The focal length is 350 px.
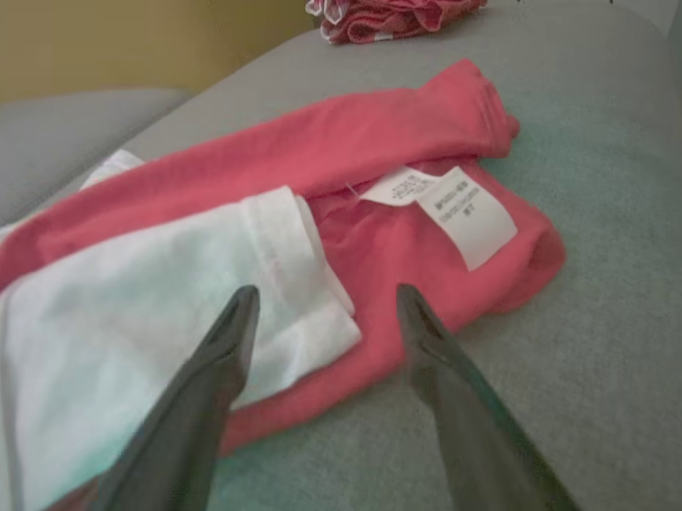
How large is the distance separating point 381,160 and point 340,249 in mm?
41

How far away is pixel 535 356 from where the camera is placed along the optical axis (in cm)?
12.1

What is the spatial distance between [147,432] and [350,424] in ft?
0.22

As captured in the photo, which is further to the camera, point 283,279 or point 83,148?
point 83,148

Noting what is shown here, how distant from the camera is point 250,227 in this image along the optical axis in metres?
0.11

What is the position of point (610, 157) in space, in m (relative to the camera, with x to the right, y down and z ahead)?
(0.147, -0.054, 0.195)

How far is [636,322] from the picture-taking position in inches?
5.09

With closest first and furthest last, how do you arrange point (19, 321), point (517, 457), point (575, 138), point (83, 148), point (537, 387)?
point (517, 457) → point (19, 321) → point (537, 387) → point (575, 138) → point (83, 148)

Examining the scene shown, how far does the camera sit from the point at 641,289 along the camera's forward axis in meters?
0.14

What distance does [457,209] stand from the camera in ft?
0.41

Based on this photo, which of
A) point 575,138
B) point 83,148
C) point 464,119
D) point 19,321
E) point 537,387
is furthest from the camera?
point 83,148

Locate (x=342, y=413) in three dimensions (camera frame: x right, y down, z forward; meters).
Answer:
(0.000, 0.051, 0.111)

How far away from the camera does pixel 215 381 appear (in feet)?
0.23

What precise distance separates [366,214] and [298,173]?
0.112 feet

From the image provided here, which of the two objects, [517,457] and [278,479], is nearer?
[517,457]

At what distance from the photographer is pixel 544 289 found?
0.14 metres

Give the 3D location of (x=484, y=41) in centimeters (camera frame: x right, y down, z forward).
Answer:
(13.3, -19.9, 33.1)

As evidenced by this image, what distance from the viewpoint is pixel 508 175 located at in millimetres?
188

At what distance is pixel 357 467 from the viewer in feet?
0.33

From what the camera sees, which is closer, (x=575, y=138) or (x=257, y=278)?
(x=257, y=278)

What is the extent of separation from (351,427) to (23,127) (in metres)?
0.73

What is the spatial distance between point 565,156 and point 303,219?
163 millimetres
